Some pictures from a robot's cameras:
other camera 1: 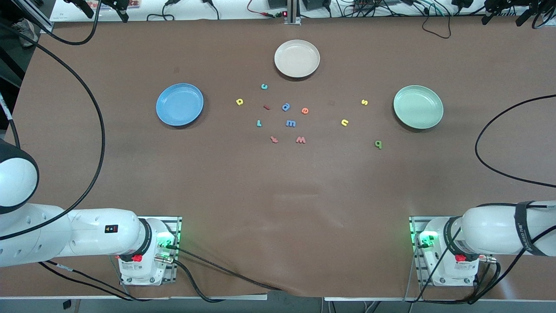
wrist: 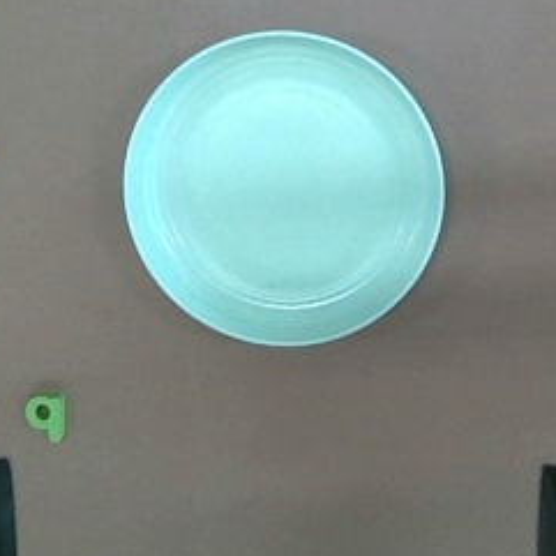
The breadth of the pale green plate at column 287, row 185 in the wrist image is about 20 cm.
